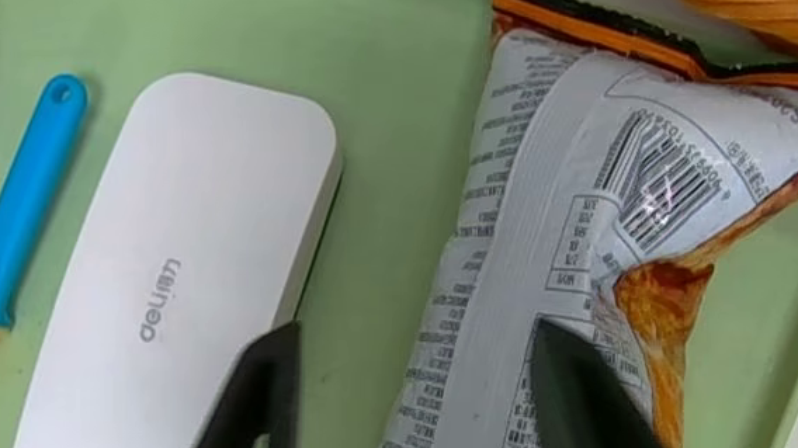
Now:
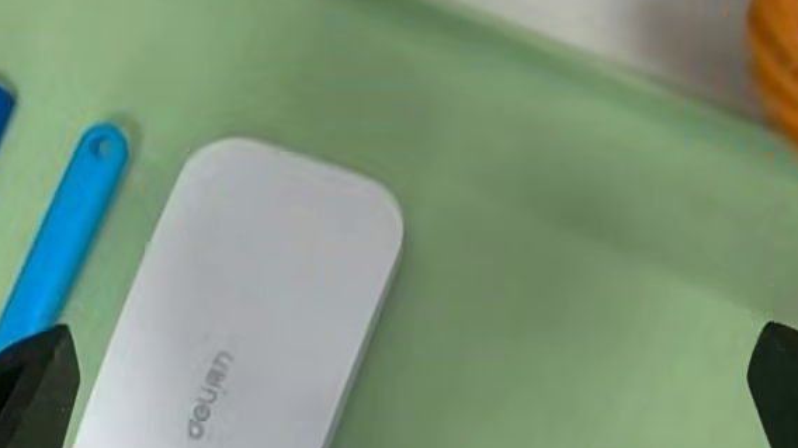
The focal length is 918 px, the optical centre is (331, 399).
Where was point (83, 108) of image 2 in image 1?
[51, 67]
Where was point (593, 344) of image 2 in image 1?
hidden
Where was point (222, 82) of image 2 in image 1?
[175, 35]
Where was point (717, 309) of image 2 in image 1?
hidden
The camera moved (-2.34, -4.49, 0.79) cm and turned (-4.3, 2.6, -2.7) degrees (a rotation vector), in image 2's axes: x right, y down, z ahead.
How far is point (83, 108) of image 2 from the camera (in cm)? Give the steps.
Same point in image 1: (51, 67)
Lens distortion: small
Without the rotation = (51, 67) rotated by (4.3, -2.6, 2.7) degrees = (14, -34)
Disparity in y = -34 - 108 = -142 px
Pixels from centre = -34 - 399 = -433 px
Depth = (focal length * move down - pixels from centre * move ahead) / disparity = (918 * (-4.49) - (-433) * 0.79) / (-142) = (-4121.82 - (-342.07)) / (-142) = -3779.75 / (-142) = 26.6 cm
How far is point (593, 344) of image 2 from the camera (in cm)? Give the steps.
Same point in image 1: hidden, so can't triangulate
Depth by eye: about 24.4 cm
